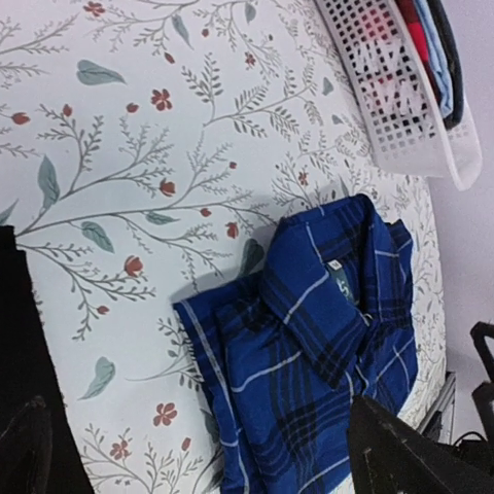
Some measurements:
**Would it be wrong to say the gripper is to the right of the plaid in the wrist camera image?**
Yes

**Suppose the gripper grabbed at its current spot and missed the plaid; from the camera's view, was the miss to the left or right of the plaid?**
Left

